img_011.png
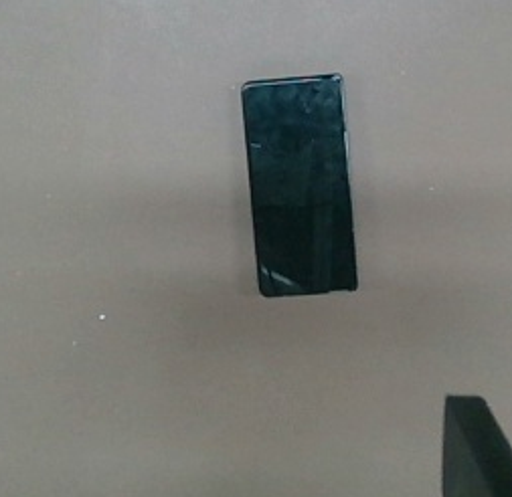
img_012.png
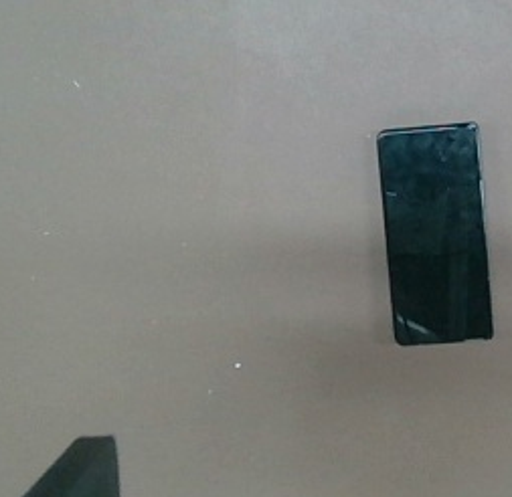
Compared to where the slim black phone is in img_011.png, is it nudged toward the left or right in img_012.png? Right.
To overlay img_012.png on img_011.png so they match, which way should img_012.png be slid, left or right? Left.
